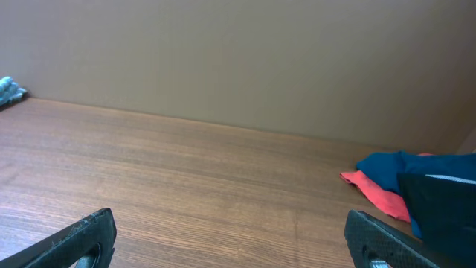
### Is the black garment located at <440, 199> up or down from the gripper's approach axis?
Go down.

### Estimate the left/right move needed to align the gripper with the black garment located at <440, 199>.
Just about 301 millimetres to the right.

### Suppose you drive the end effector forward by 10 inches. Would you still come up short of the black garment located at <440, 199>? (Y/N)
N

